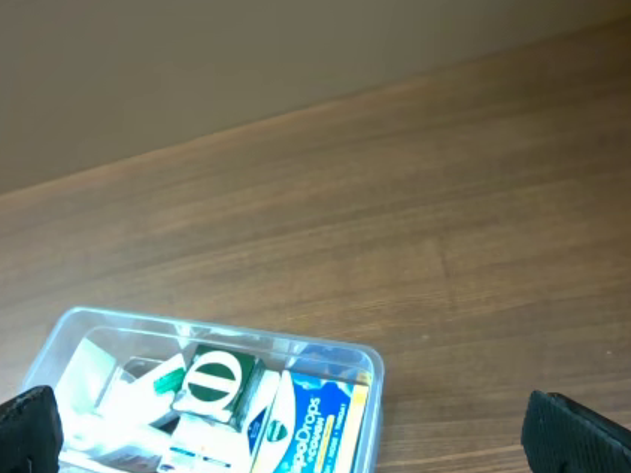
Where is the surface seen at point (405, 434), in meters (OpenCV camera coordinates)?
(0.077, 0.171, 0.419)

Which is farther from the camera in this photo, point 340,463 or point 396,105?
point 396,105

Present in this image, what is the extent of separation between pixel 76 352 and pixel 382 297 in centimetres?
31.1

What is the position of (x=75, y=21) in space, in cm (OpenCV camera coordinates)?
(-30.1, -26.9, 59.3)

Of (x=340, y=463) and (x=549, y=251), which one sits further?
(x=549, y=251)

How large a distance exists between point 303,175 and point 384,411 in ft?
1.066

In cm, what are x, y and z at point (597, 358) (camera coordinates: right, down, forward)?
(24.2, 10.5, 41.8)

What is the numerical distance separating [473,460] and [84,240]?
561 mm

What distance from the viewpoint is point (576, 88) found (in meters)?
0.618

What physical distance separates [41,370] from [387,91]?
558 millimetres

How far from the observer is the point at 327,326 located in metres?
0.499

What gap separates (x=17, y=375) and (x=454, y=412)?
49.2 centimetres

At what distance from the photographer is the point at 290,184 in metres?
0.639

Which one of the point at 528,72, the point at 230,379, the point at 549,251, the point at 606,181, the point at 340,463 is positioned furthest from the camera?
the point at 528,72

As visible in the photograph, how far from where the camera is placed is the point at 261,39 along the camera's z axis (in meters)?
0.642

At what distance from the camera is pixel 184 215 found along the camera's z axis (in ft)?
2.144

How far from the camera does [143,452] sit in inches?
17.23

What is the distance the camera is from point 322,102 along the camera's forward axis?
72.9 cm

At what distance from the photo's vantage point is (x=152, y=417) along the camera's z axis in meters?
0.448

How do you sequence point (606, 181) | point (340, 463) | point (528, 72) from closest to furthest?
point (340, 463) → point (606, 181) → point (528, 72)

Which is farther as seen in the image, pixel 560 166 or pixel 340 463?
pixel 560 166

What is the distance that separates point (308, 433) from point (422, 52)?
21.05 inches

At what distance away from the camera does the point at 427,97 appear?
0.675 meters
